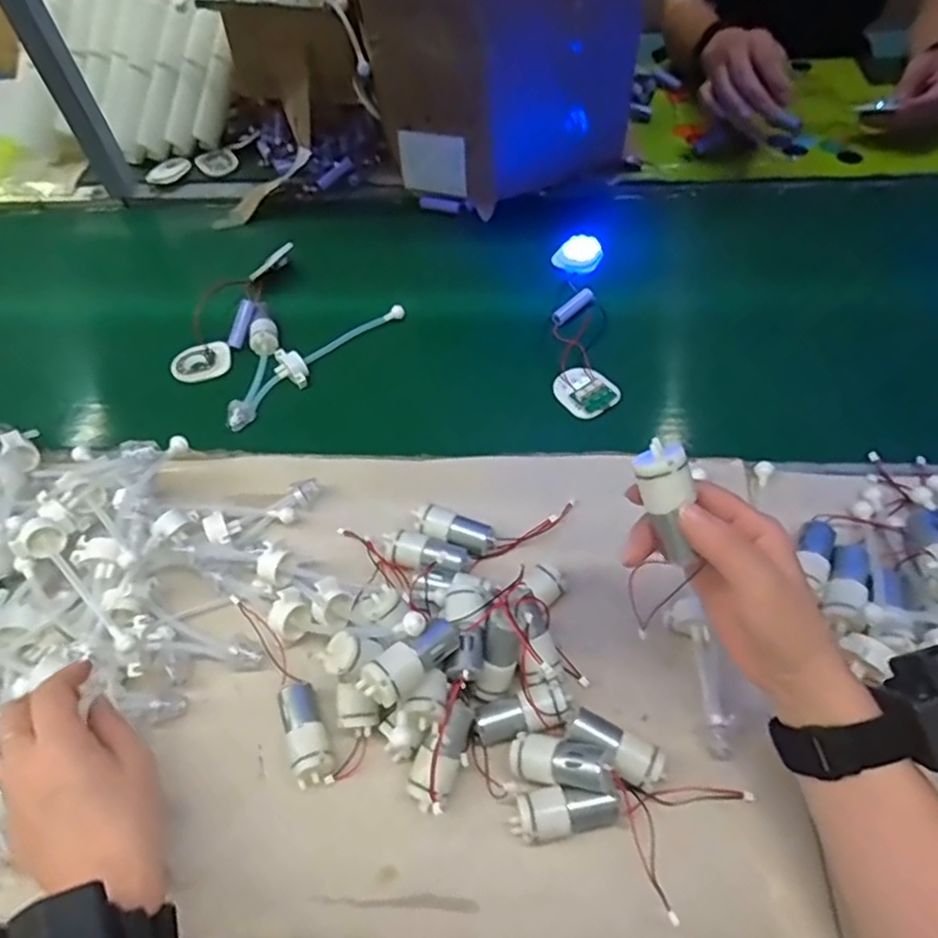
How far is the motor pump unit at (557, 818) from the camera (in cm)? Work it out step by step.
Opposite edges: (508, 822), (619, 800)
Real span ~ 6.7 cm
Span in the image = sqrt((619 - 508)**2 + (822 - 800)**2) = 113 px
Focal length ~ 660 px
Distance from the camera = focal length * real span / span in the image = 660 * 6.7 / 113 = 39.1 cm
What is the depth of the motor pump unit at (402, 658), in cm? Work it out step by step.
Opposite edges: (368, 697), (446, 620)
Real span ~ 6.5 cm
Span in the image = sqrt((446 - 368)**2 + (697 - 620)**2) = 110 px
Distance from the camera = focal length * real span / span in the image = 660 * 6.5 / 110 = 39.0 cm
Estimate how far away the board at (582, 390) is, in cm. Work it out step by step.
Opposite edges: (562, 371), (607, 411)
Real span ~ 5.5 cm
Span in the image = sqrt((607 - 562)**2 + (411 - 371)**2) = 60 px
Distance from the camera = focal length * real span / span in the image = 660 * 5.5 / 60 = 60.5 cm
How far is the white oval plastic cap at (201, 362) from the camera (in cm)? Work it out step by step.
Opposite edges: (170, 370), (232, 356)
Real span ~ 6.5 cm
Span in the image = sqrt((232 - 170)**2 + (370 - 356)**2) = 64 px
Distance from the camera = focal length * real span / span in the image = 660 * 6.5 / 64 = 67.0 cm
